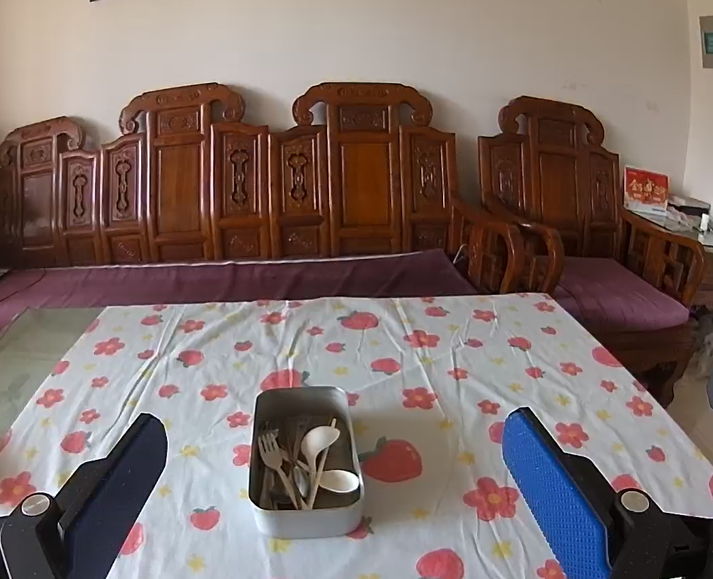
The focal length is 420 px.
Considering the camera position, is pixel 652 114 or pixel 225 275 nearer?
pixel 225 275

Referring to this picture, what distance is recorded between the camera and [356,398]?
621mm

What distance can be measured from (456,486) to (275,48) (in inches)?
60.25

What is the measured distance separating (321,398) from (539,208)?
1364 millimetres

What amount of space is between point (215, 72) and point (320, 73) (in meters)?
0.41

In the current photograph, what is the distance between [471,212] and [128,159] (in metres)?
1.30

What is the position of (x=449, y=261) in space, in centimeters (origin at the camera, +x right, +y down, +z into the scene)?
(32.9, -10.0, 145.6)

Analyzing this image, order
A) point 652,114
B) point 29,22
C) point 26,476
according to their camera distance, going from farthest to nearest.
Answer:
point 652,114 > point 29,22 > point 26,476

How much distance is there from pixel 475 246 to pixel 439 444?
888mm

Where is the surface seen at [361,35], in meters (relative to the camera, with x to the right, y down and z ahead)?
(0.030, -0.966, 1.383)

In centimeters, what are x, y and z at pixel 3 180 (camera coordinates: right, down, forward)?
(-159.6, -51.0, 135.5)

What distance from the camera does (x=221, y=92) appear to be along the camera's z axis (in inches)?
54.54

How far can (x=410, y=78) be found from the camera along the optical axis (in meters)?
1.46

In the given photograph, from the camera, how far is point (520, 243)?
40.08 inches

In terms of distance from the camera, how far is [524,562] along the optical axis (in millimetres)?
350

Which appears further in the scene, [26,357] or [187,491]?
[26,357]

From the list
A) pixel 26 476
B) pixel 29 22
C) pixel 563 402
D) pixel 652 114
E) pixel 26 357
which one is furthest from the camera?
pixel 652 114

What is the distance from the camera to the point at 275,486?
0.46 m

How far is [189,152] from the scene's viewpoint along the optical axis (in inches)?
56.48

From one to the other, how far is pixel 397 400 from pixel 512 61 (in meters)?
1.49

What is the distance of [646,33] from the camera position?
1.38m

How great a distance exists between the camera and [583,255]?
1.60 metres

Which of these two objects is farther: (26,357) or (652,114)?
(652,114)
